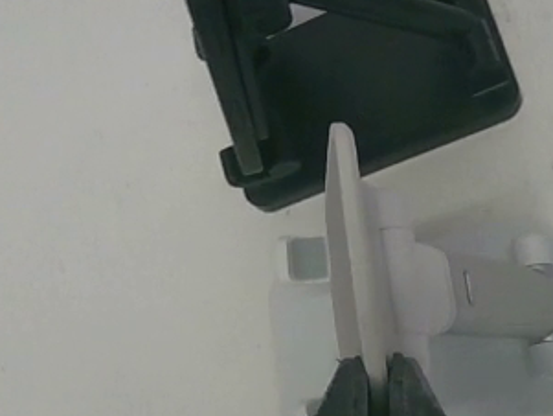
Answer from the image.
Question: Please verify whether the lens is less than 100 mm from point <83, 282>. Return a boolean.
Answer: False

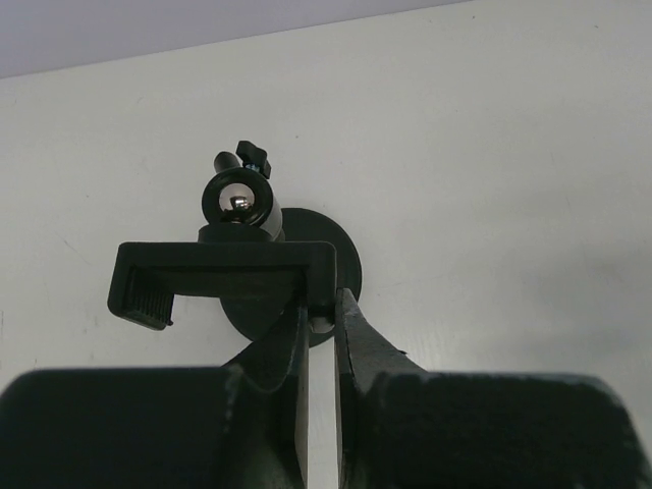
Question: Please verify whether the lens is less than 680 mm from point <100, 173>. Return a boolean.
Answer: True

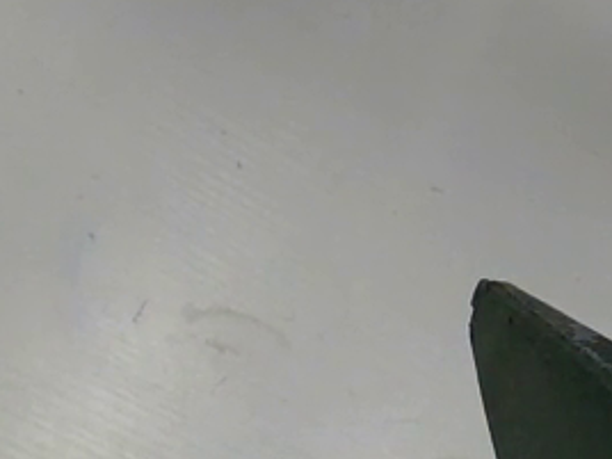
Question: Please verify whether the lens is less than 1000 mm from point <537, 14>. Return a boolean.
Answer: True

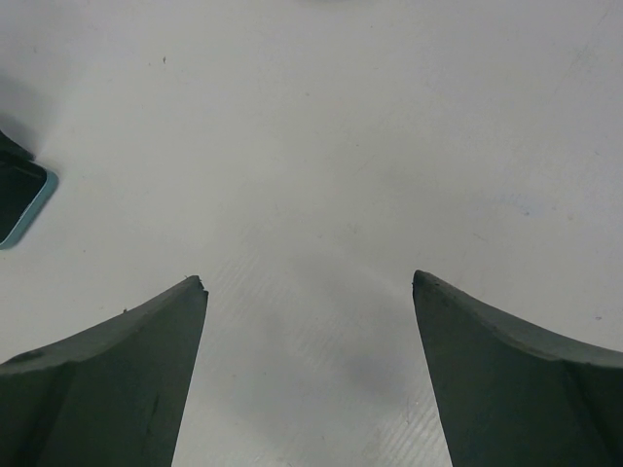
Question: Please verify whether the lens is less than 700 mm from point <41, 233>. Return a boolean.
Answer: True

